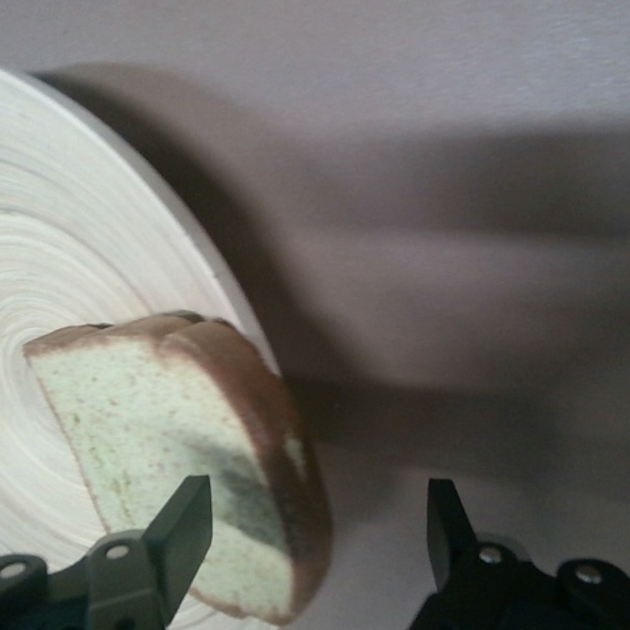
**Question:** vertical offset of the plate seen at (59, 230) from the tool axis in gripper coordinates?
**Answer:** Move 9.0 cm up.

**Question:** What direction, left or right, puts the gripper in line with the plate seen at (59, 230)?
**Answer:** Left!

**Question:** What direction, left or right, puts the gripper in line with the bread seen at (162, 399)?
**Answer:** Left!

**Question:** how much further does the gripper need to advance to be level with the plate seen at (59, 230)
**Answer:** I'd say 5.3 cm.

